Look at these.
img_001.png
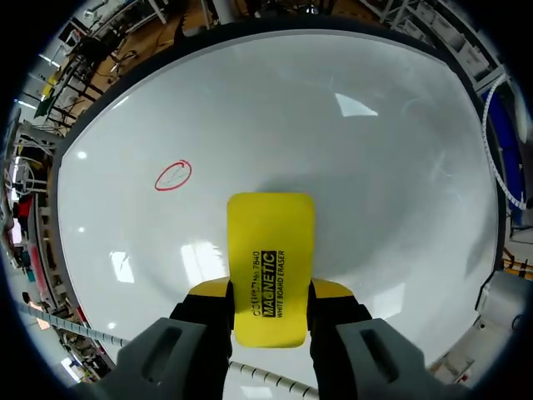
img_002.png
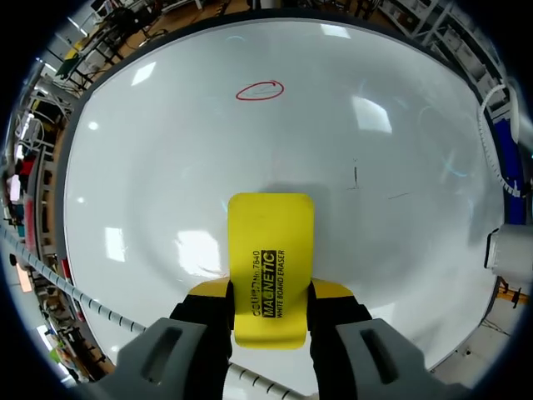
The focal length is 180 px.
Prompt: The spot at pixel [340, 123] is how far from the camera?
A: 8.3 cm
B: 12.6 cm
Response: B

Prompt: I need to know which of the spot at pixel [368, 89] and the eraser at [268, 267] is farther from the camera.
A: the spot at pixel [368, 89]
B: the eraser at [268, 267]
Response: A

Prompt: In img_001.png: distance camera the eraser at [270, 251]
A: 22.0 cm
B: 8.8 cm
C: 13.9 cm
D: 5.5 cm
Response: B

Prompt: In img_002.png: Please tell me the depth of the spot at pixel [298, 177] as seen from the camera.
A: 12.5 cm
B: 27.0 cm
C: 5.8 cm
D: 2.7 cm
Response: A

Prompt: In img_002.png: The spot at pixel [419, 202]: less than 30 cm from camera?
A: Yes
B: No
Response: A

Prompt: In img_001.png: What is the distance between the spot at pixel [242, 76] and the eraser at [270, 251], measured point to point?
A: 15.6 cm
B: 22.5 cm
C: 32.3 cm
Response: A

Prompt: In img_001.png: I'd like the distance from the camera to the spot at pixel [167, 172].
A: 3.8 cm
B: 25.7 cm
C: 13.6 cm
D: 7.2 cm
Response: C

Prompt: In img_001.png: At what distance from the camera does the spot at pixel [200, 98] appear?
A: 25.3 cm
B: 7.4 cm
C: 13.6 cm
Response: C

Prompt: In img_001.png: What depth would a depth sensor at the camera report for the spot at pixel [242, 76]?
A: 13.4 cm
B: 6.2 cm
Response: A

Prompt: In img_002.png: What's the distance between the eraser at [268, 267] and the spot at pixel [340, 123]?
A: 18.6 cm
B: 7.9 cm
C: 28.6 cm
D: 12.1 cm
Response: D

